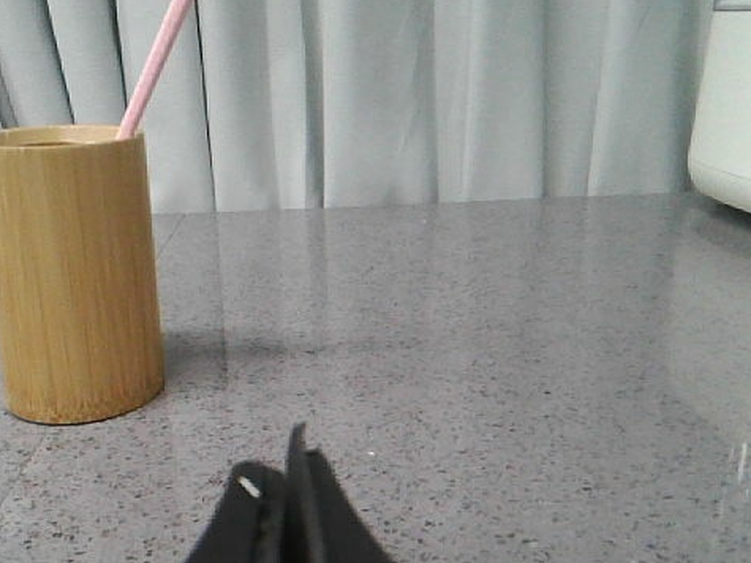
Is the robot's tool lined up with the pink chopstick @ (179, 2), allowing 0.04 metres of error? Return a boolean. false
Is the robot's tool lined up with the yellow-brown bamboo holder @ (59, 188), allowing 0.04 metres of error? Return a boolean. false
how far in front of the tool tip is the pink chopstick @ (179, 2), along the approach 261 millimetres
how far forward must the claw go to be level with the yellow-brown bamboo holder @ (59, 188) 229 millimetres
